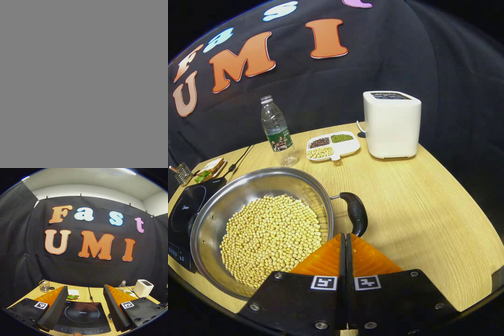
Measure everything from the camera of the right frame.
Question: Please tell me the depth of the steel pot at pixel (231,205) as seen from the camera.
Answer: 26.3 centimetres

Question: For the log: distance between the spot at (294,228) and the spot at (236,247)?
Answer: 13.2 centimetres

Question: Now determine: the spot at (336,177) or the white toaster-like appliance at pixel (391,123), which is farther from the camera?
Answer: the spot at (336,177)

